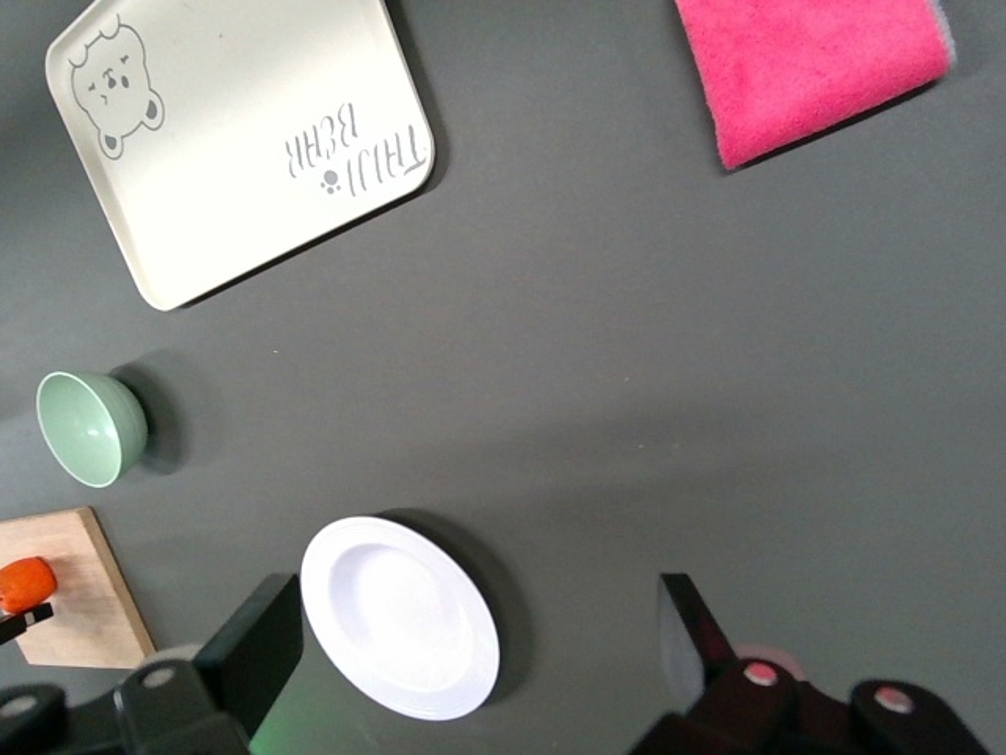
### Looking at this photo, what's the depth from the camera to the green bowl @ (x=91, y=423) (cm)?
Maybe 70 centimetres.

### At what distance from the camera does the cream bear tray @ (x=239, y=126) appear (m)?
Close to 0.52 metres.

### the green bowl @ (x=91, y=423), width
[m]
Maybe 0.13 metres.

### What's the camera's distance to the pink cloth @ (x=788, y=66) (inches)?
Looks like 13 inches.

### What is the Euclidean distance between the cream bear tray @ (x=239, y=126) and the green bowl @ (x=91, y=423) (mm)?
Somewhere around 406 millimetres.

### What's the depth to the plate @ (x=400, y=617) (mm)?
Maybe 600 millimetres.

